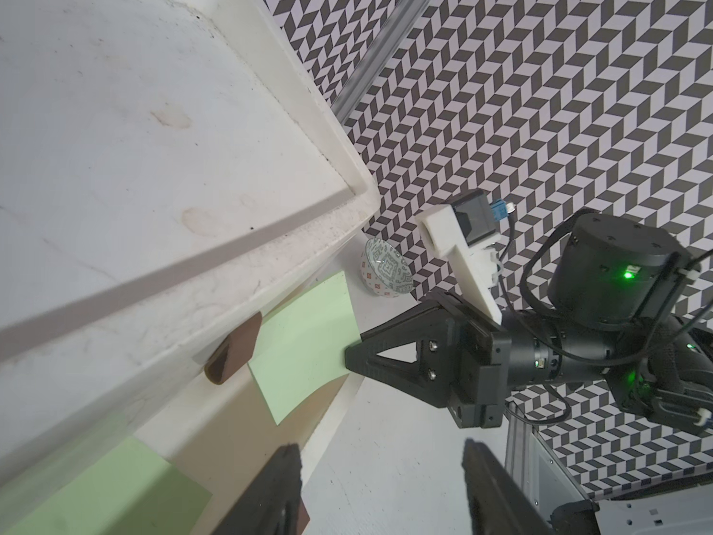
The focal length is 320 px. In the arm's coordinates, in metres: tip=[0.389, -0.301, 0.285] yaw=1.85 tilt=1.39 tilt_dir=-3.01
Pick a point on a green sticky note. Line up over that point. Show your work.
Green sticky note: at (308, 332)
Where the gripper would land: (323, 478)
Offset right in the picture ≈ 0.013 m (measured parallel to the ground, though from here the point appears left of the landing spot)
Offset up in the picture ≈ 0.102 m
Picture right, in the arm's axes = (cos(yaw), sin(yaw)) = (cos(1.85), sin(1.85)) = (-0.276, 0.961)
Picture up, in the arm's axes = (-sin(yaw), cos(yaw)) = (-0.961, -0.276)
Move = offset right × picture right + offset up × picture up = 0.013 × (-0.276, 0.961) + 0.102 × (-0.961, -0.276) = (-0.102, -0.016) m
Target = tip + move = (0.389, -0.301) + (-0.102, -0.016) = (0.287, -0.317) m
Distance to move = √((-0.102)² + (-0.016)²) = 0.103 m
Lined up to begin with (within 0.02 m)? 0.103 ≥ 0.02, so no
